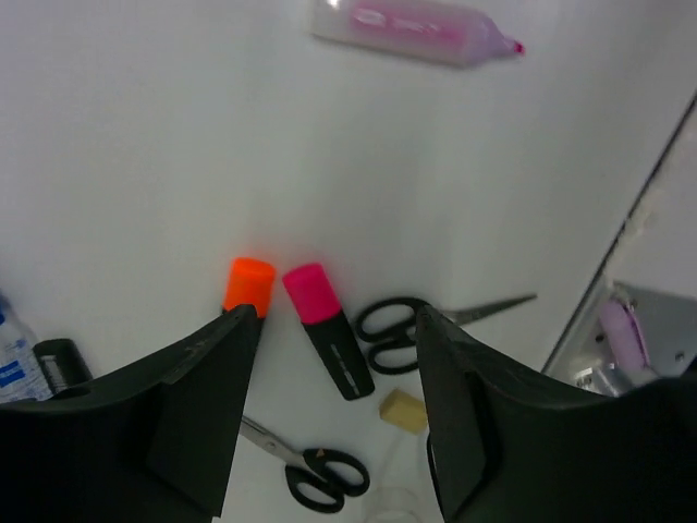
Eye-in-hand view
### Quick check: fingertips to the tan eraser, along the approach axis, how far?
2.9 centimetres.

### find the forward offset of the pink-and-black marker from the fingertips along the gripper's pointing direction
5.8 centimetres.

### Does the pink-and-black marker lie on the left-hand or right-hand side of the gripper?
Left.

